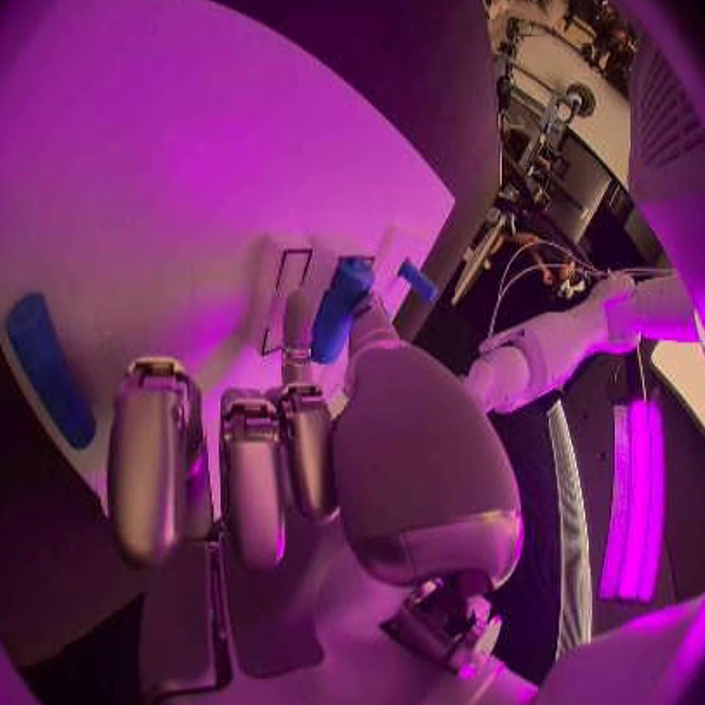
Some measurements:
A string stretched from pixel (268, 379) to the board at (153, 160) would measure 140 mm.
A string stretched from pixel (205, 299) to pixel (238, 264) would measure 20 mm.
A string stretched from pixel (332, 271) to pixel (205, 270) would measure 66 mm.
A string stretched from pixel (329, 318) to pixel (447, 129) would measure 174 mm.
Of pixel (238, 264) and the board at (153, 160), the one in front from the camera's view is the board at (153, 160).
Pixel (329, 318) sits 138 mm from the camera.
